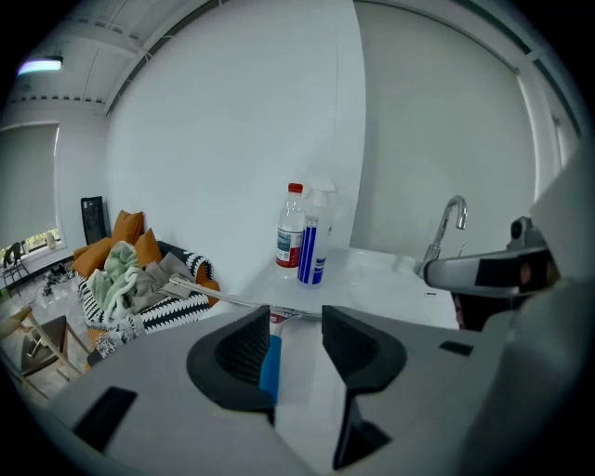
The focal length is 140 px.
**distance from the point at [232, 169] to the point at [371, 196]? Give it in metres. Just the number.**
0.587

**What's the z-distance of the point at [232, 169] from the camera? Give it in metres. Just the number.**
0.494

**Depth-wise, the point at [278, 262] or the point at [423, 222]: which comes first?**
point at [278, 262]

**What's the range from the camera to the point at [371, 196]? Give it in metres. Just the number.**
0.559

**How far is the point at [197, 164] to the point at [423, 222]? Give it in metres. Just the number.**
1.084

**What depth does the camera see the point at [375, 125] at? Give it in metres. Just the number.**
0.469

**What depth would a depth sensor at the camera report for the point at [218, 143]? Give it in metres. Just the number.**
0.479

